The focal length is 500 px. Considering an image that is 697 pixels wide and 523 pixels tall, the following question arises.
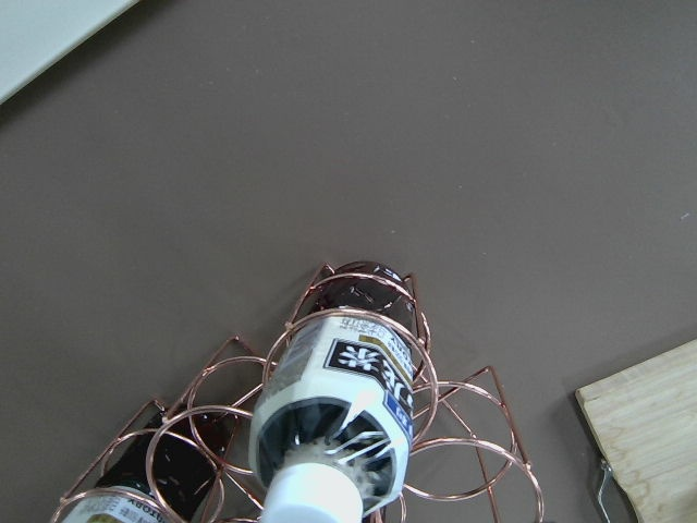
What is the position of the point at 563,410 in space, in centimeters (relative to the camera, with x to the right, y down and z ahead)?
(16.0, 11.3, 37.7)

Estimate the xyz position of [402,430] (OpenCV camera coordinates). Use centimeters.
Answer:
(1.9, 6.2, 18.1)

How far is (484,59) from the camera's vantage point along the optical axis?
30.9 centimetres

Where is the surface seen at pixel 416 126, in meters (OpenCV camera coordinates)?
(0.043, -0.085, 0.322)

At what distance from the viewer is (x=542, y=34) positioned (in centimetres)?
30.3

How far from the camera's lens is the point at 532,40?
0.304m

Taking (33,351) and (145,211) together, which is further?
(33,351)

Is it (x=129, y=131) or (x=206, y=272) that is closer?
(x=129, y=131)

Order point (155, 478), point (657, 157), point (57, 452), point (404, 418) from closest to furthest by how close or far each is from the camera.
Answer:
point (404, 418) < point (155, 478) < point (657, 157) < point (57, 452)

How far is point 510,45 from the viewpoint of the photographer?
1.003 feet

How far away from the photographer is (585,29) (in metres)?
0.301

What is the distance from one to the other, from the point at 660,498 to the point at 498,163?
283mm

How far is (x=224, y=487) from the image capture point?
1.352 feet

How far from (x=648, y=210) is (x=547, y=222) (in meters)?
0.065

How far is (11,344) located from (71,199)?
0.425ft

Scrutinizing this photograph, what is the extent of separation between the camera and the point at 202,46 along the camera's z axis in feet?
1.028

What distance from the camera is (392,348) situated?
0.687ft

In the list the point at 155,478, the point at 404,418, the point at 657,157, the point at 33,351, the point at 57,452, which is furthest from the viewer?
the point at 57,452

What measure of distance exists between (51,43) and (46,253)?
0.464ft

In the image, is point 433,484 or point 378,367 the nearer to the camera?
point 378,367

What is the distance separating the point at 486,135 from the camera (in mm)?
322

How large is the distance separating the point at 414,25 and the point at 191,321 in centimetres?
25.2

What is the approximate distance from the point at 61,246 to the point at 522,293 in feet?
1.070
